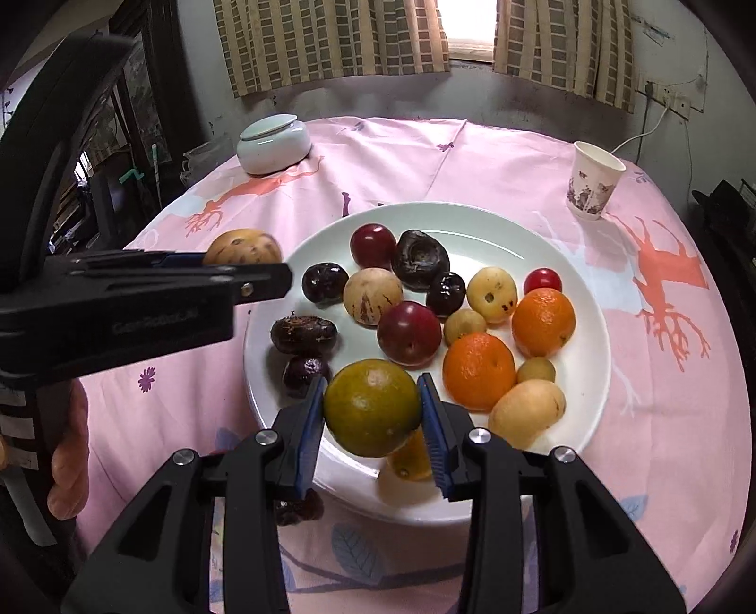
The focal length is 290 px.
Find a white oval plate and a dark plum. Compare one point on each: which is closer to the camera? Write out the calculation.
White oval plate: pixel (476, 237), depth ≈ 24.6 cm
Dark plum: pixel (324, 282), depth ≈ 21.5 cm
Depths: 21.5 < 24.6
Closer: dark plum
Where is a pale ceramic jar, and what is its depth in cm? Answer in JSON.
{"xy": [277, 141], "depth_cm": 40.4}
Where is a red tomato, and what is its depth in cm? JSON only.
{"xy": [542, 278], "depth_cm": 18.5}
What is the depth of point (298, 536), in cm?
13.0
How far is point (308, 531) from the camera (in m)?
0.133
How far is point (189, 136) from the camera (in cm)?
115.0
